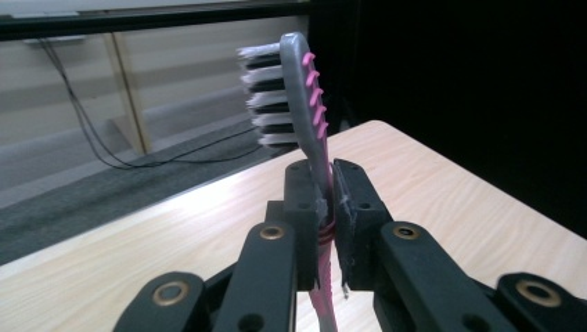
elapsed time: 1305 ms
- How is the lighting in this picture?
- The table is brightly lit with a glare on its left side, while the upper right of the background is almost black.
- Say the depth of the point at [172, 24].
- 109.7 centimetres
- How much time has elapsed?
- The elapsed time is 1305 ms.
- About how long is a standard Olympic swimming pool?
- An Olympic swimming pool is 50 metres long.
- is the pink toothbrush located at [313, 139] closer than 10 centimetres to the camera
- yes
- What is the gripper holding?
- A grey and pink toothbrush
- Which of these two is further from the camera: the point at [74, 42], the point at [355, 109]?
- the point at [355, 109]
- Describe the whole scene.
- A black gripper holds an item upright between its two fingers, above a light wood-patterned table. Behind the table there is a grey floor with dark cables running across it on the left. The right side of the background is very dark.
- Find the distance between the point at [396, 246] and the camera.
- 6.7 centimetres
